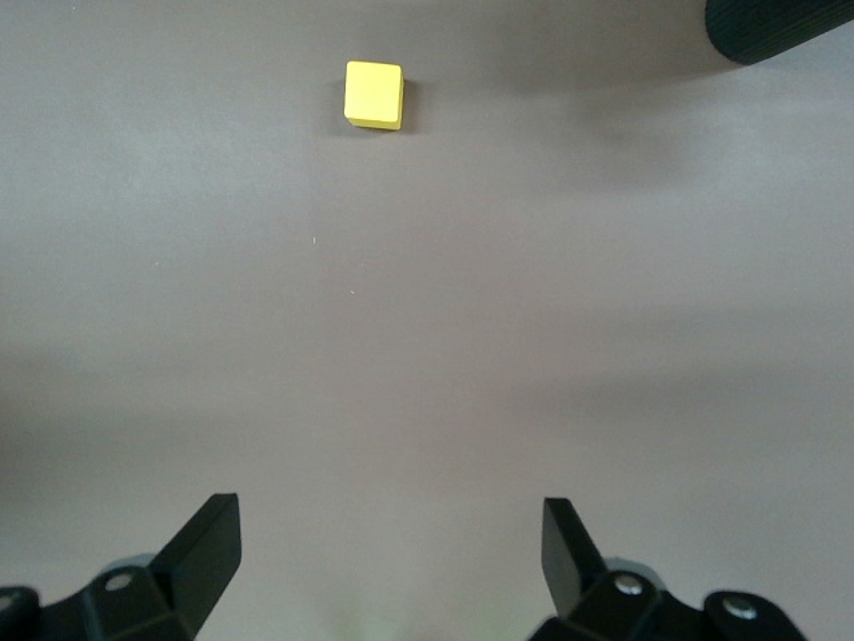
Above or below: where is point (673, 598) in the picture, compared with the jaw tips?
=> Point (673, 598) appears below the jaw tips in the picture.
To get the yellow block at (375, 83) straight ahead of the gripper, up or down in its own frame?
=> To aim directly at the yellow block at (375, 83), the end effector must shift, in its own frame, up.
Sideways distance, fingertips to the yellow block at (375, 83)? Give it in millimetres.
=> 36 mm left to line up with the yellow block at (375, 83).
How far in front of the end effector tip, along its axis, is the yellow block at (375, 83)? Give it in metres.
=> It's 0.330 m.
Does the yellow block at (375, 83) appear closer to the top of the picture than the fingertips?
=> Yes.
